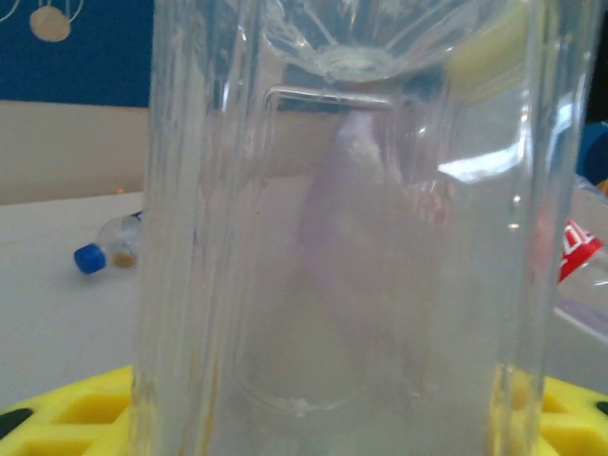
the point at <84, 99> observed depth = 46 cm.
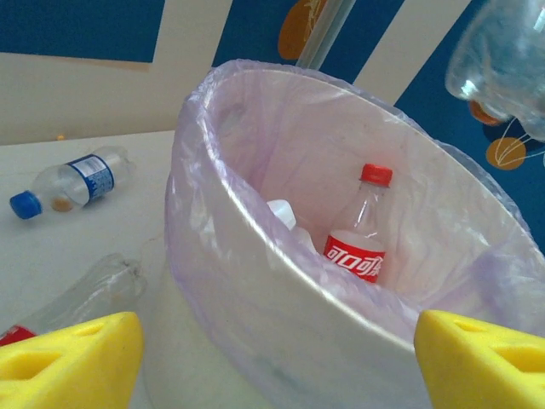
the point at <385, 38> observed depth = 71 cm.
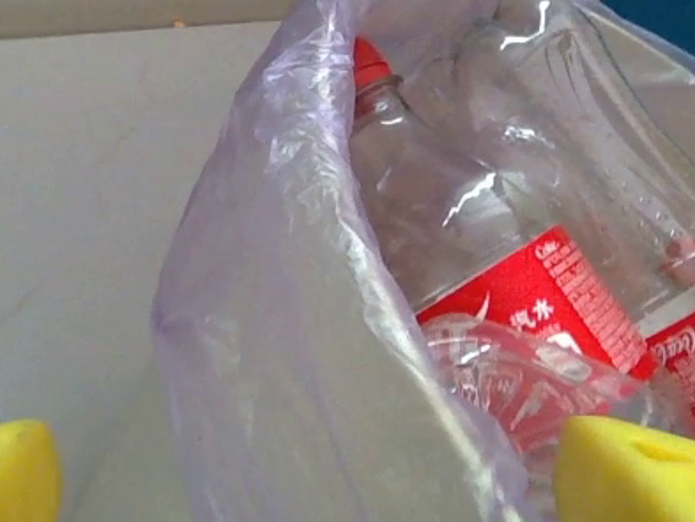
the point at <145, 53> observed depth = 59 cm.
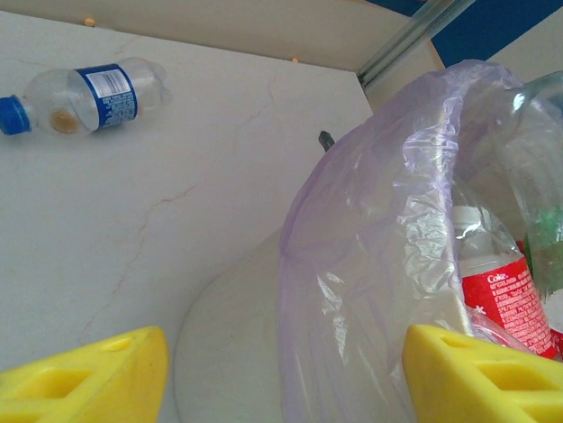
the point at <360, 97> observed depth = 69 cm.
